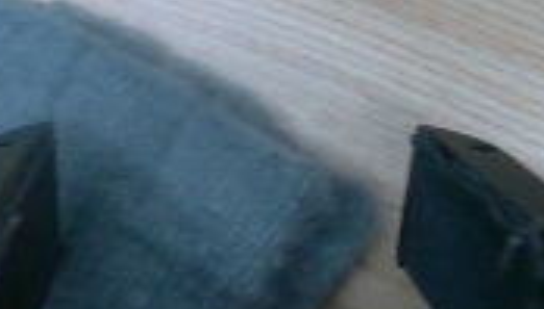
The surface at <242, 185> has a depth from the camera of 92 millimeters.
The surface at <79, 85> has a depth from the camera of 97 millimeters.
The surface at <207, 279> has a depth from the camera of 88 millimeters.
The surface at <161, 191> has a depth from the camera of 92 millimeters.
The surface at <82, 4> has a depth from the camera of 133 millimeters.
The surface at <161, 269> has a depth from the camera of 89 millimeters.
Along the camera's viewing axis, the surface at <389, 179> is 122 millimeters out.
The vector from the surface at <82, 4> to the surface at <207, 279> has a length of 71 millimeters.
